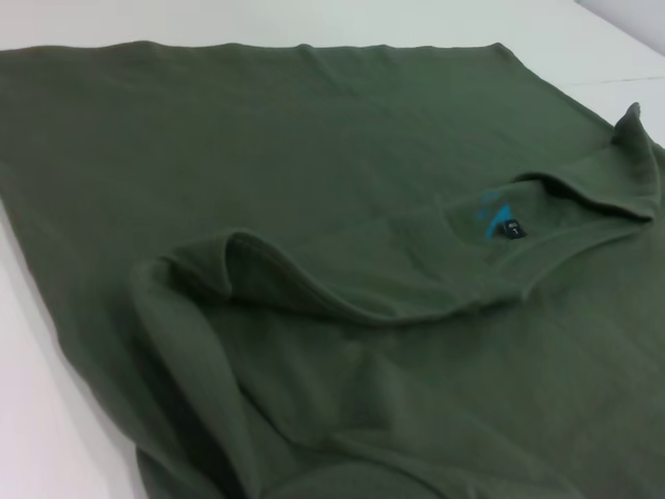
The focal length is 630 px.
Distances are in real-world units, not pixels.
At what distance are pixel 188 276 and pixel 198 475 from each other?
7.7cm

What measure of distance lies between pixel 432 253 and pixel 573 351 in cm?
8.5

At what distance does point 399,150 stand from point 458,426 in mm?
212

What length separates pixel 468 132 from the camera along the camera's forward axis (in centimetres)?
46.6

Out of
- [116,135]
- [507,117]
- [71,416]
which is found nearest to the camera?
[71,416]

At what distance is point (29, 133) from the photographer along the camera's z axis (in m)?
0.32

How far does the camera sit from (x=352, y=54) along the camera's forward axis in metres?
0.51

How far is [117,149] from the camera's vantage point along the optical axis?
1.087ft

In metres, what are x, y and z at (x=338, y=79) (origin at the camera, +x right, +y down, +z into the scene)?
(0.010, -0.129, 0.468)

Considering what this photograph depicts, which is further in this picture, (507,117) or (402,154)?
(507,117)

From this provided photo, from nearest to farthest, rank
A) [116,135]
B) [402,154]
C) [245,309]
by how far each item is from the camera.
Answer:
[245,309], [116,135], [402,154]

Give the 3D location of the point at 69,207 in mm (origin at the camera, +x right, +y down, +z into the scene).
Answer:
(-116, -21, 289)

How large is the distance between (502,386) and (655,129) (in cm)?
41.1

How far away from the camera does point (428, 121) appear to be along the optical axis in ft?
1.51

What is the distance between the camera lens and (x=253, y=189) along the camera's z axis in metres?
0.34

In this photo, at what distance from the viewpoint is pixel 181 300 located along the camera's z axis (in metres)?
0.25

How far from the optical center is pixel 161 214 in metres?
0.30

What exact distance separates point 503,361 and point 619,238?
0.562ft

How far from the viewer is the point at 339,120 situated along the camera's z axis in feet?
1.39

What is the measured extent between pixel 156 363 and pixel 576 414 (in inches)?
7.14

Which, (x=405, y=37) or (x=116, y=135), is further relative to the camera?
(x=405, y=37)

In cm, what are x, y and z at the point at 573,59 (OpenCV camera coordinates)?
(25.6, -20.1, 66.0)
